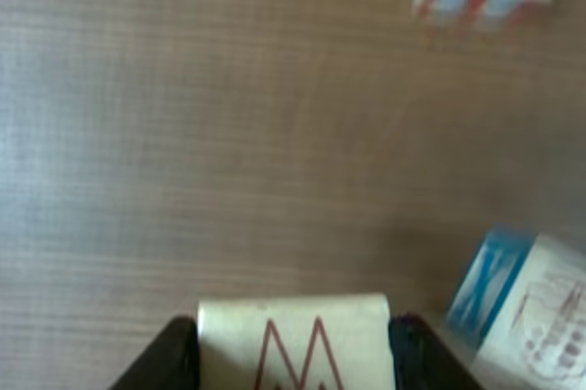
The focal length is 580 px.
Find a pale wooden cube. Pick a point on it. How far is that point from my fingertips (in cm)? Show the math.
Where the fingertips would meet: at (294, 349), depth ≈ 9.5 cm
Pale wooden cube: at (295, 353), depth ≈ 8.4 cm
Forward = object depth - fingertip depth = 8.4 - 9.5 = -1.1 cm
Right of the fingertips ≈ 0.0 cm
Down from the fingertips ≈ -0.3 cm
Distance = sqrt(forward^2 + right^2 + down^2) = sqrt((-1.1)^2 + 0.0^2 + (-0.3)^2) = 1.1 cm
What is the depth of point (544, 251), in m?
0.137
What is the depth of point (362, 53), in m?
0.170
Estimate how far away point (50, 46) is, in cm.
16.5
